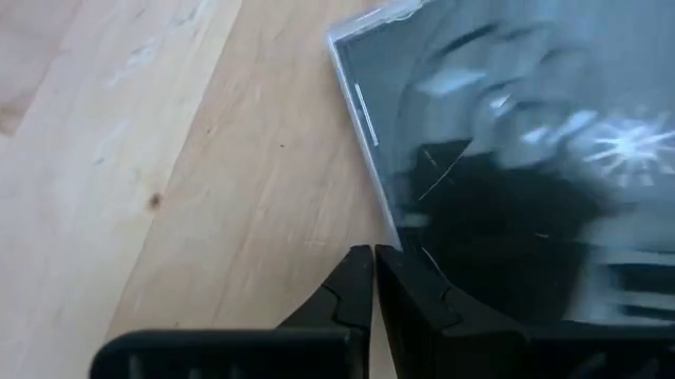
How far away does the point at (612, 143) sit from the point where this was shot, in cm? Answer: 11.2 centimeters
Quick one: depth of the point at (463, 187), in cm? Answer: 11.5 centimeters
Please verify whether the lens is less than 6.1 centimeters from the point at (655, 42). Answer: No
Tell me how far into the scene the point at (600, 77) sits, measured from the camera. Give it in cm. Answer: 11.3 centimeters
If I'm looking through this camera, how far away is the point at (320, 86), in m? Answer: 0.117 meters
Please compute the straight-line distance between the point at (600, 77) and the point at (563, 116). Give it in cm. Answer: 1.9 centimeters
